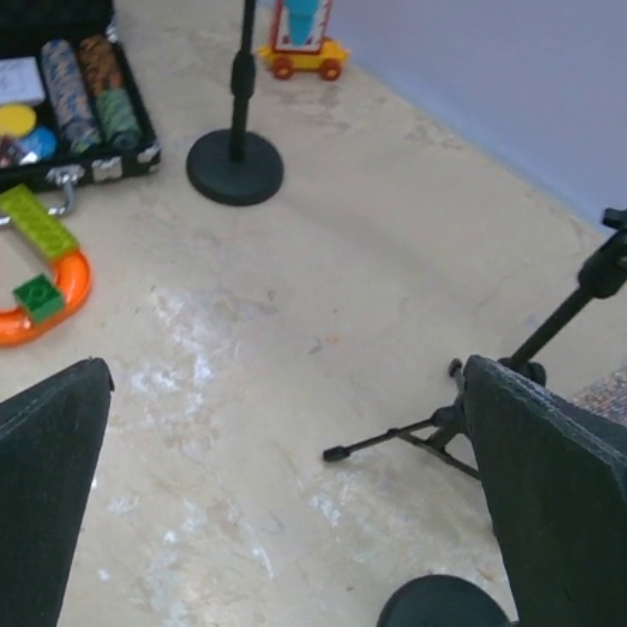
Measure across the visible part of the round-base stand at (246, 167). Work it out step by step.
Actual size ≈ 10.6 cm
Edges: (187, 167), (283, 167)
Size in the image = 283 − 187 = 96 px
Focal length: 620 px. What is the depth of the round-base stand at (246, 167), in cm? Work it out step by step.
Distance from the camera = focal length × actual size / size in the image = 620 × 10.6 / 96 = 68.5 cm
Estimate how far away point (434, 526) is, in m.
0.507
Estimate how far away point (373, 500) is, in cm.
51.2
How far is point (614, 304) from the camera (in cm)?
66.5
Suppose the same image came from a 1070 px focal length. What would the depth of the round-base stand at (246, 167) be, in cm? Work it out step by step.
Distance from the camera = focal length × actual size / size in the image = 1070 × 10.6 / 96 = 118.1 cm
